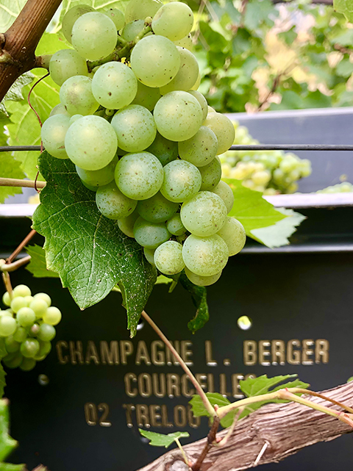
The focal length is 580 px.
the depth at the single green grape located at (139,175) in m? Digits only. 0.181
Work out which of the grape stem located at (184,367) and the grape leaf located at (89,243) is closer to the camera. grape leaf
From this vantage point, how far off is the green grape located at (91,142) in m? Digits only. 0.173
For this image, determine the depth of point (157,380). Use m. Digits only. 0.342
